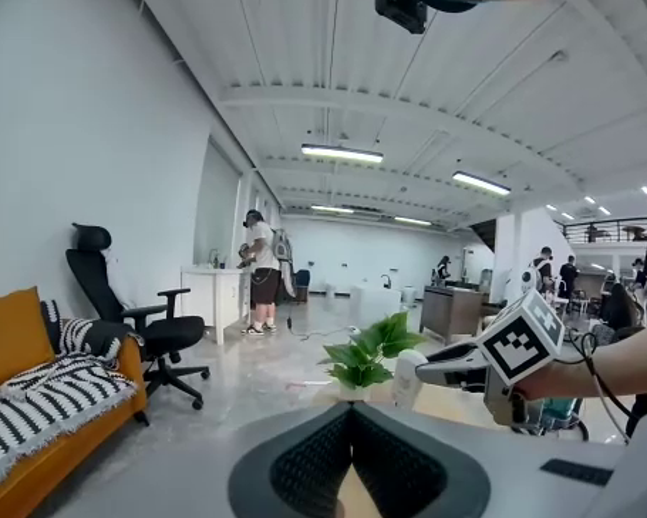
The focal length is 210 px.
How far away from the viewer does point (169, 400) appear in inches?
40.48

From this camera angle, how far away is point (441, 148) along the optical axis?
2972 millimetres

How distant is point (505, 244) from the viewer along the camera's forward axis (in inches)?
167.27

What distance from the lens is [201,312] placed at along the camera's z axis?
211.6 centimetres

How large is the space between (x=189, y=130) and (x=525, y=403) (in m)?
2.979

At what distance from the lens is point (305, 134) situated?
3234mm

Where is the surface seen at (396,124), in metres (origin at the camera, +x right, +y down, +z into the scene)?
(0.931, -1.868, 2.677)

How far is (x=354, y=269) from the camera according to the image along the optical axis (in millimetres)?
5314

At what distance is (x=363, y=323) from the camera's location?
352.9 centimetres

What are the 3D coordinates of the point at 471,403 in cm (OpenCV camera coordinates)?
(107.2, 102.2, 111.6)

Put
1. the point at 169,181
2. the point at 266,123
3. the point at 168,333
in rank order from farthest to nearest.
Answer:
the point at 266,123
the point at 169,181
the point at 168,333

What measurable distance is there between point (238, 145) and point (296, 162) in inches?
46.78

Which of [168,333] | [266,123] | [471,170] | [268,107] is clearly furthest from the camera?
[471,170]

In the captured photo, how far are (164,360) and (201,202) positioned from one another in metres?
2.158

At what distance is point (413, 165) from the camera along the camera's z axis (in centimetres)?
370.9

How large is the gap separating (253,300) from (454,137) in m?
3.515

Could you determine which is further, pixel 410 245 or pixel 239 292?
pixel 410 245

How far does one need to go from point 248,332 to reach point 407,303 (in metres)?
3.975

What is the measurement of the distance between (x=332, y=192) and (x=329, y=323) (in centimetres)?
341.5

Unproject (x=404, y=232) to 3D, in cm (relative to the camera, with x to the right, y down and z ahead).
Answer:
(203.9, -71.3, 527.1)

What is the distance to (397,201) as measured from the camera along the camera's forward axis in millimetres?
5316

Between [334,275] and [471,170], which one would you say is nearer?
[471,170]

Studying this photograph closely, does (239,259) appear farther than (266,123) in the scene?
Yes
